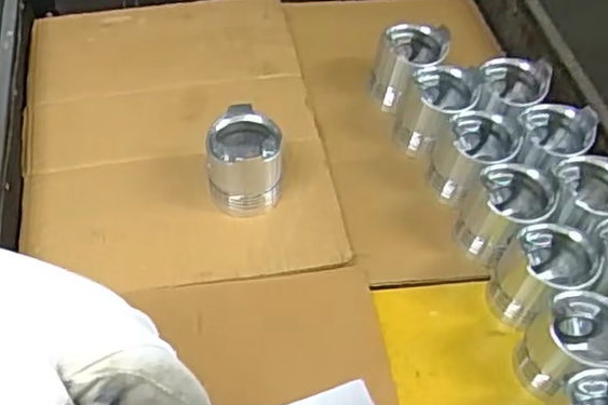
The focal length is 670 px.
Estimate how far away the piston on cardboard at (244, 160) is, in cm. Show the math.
Edge pixels: (243, 104), (243, 216)
Physical span: about 12.9 cm
Apparent span = 216 - 104 = 112 px
Distance from the camera = focal length * physical span / apparent span = 670 * 12.9 / 112 = 77.2 cm
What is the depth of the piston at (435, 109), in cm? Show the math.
Edge pixels: (399, 144), (476, 69)
Physical span: about 13.3 cm
Apparent span = sqrt((476 - 399)^2 + (144 - 69)^2) = 107 px
Distance from the camera = focal length * physical span / apparent span = 670 * 13.3 / 107 = 83.3 cm
